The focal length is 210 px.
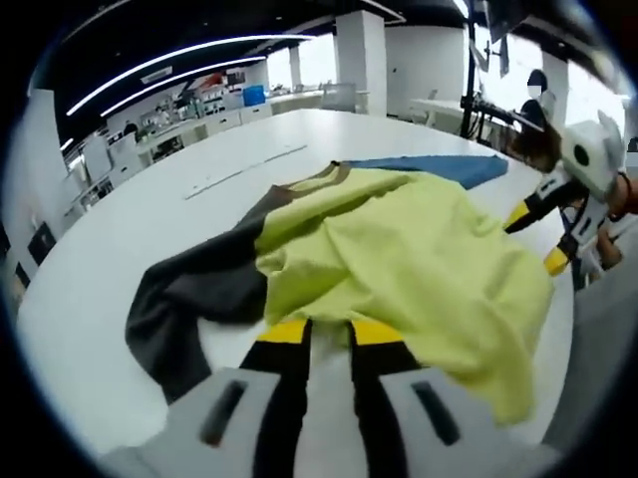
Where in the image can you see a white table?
(121, 208)

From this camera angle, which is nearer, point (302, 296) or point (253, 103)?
point (302, 296)

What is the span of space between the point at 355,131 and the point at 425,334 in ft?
1.852

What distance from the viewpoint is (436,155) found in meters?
0.385

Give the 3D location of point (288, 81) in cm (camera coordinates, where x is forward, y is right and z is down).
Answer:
(470.8, -109.8, -435.8)

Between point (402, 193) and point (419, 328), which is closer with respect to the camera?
point (419, 328)

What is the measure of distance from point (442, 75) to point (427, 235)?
4737mm

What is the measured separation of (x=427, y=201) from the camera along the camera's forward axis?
0.838 ft

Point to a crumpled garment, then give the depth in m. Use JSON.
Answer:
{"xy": [398, 249], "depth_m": 0.164}

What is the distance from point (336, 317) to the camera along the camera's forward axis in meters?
0.136

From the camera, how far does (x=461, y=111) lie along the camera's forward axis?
1399 mm

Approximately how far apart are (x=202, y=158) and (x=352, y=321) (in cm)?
61.9

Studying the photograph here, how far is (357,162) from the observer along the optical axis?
1.168 feet

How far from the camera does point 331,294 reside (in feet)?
0.506

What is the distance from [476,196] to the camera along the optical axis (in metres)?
0.269

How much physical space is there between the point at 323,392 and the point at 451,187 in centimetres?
30.0

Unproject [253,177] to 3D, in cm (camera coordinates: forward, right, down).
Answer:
(35.9, -13.5, -10.5)

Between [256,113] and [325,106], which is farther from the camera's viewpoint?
[325,106]

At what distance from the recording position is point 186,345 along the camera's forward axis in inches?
4.89
